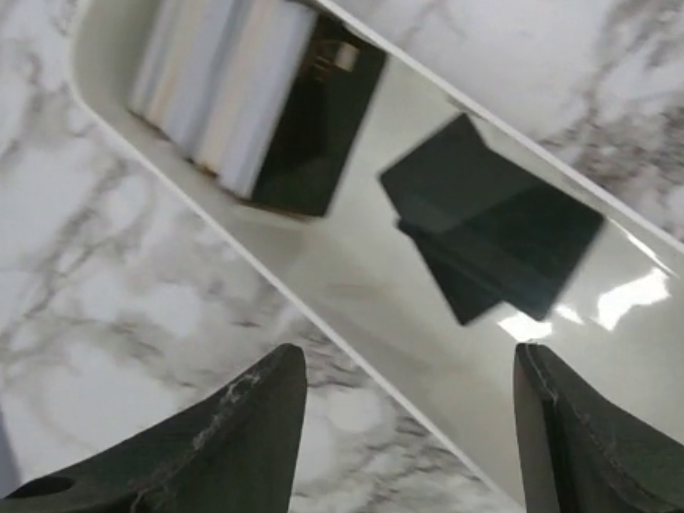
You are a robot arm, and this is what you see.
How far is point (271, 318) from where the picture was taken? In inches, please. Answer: 14.3 in
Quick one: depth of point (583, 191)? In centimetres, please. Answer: 27.6 cm
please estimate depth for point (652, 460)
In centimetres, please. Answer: 7.7 cm
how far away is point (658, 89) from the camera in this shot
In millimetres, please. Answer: 265 mm
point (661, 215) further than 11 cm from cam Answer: yep
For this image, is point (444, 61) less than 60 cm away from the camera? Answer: yep
